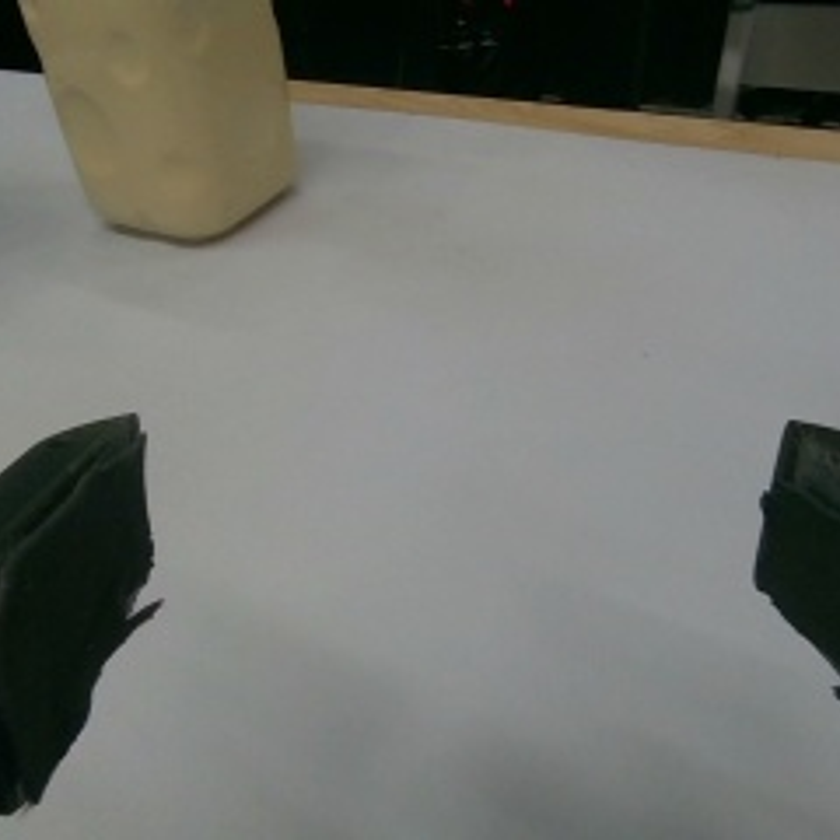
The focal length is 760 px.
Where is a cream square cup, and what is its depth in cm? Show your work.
Pixel: (166, 106)
Opposite edges: (61, 120), (292, 120)
Apparent size = 292 − 61 = 231 px
Physical size ≈ 10.0 cm
Distance from the camera = focal length × physical size / apparent size = 760 × 10.0 / 231 = 32.9 cm
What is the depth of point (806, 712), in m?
0.157
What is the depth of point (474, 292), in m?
0.294
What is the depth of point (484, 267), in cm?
30.7
